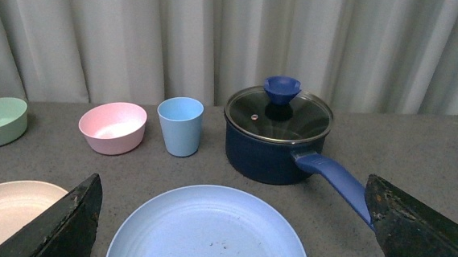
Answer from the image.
Prompt: how far up or down should you move the gripper, in its own frame, to line up on the blue plate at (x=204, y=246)? (in centimeters)
Response: Roughly 27.7 centimeters down.

Prompt: Current distance from fingertips to the blue cup? (in centimeters)
Response: Distance is 41.6 centimeters.

Prompt: Give me the side offset to the dark blue pot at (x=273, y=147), measured from the fingertips. (in centimeters)
Response: Best guess: 9.4 centimeters right.

Prompt: The gripper needs to line up with the blue plate; what side-to-side move does that take? (in centimeters)
Response: 0.3 centimeters left to line up with the blue plate.

